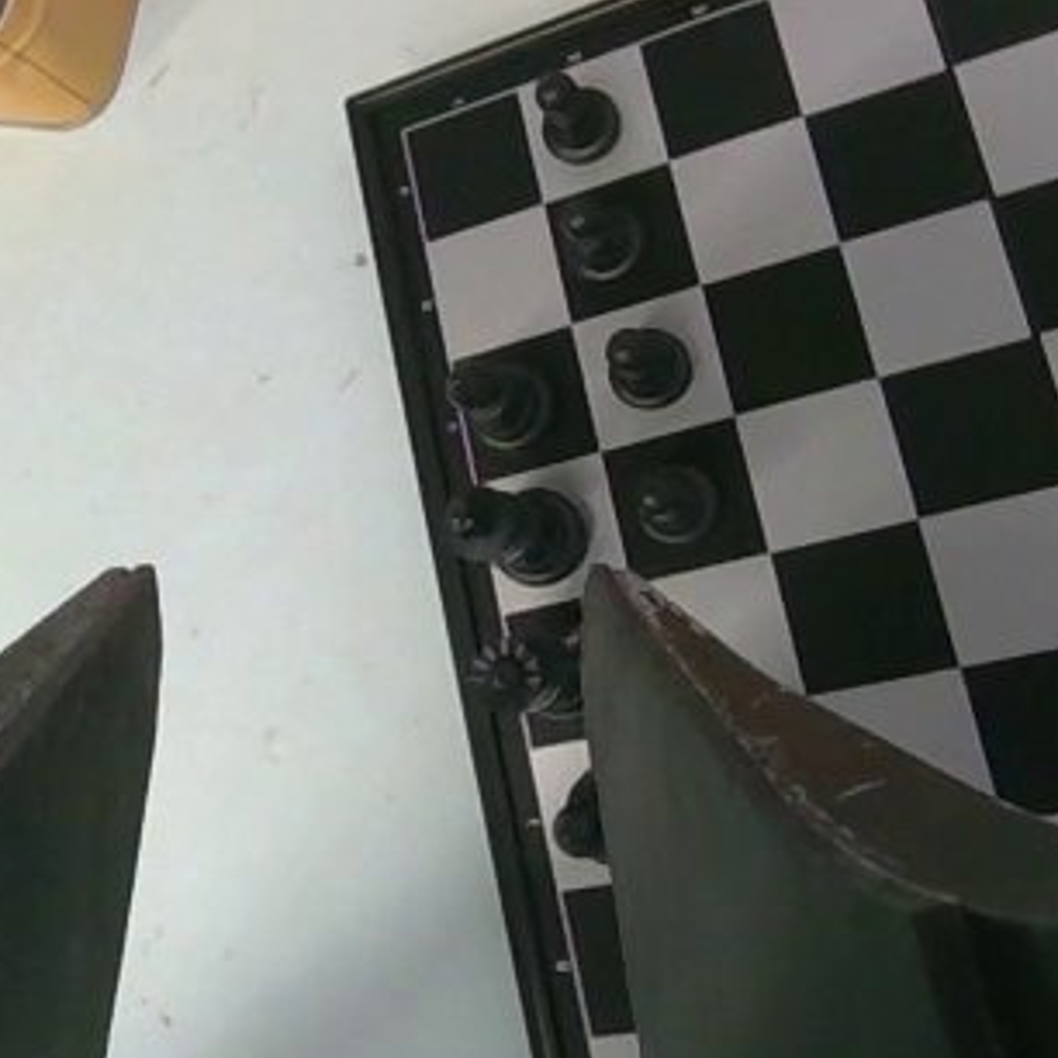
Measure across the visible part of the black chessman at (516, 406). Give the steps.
Physical size ≈ 2.6 cm
Endpoints: (454, 406), (551, 406)
Apparent size = 551 - 454 = 97 px
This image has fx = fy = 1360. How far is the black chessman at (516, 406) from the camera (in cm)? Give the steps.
Depth = focal length × physical size / apparent size = 1360 × 2.6 / 97 = 36.5 cm
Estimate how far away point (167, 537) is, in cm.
42.4
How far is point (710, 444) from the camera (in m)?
0.341
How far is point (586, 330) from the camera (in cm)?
35.8
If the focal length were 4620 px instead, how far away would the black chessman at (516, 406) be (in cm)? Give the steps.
Depth = focal length × physical size / apparent size = 4620 × 2.6 / 97 = 123.8 cm
